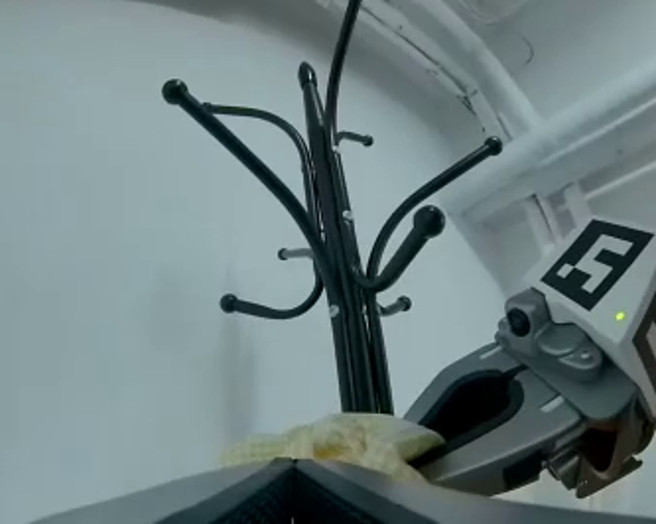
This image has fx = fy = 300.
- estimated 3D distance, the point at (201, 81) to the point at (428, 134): 1260 mm
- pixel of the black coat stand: (341, 262)
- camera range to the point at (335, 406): 675 mm
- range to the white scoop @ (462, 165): not in the image
